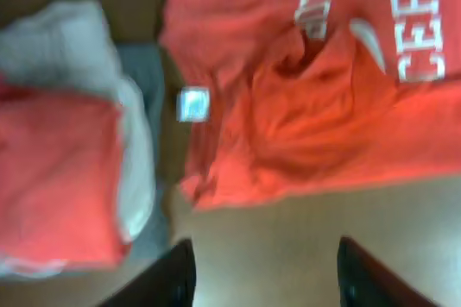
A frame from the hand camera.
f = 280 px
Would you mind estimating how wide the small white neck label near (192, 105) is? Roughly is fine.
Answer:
4 cm
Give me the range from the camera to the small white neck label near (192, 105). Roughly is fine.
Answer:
35 cm
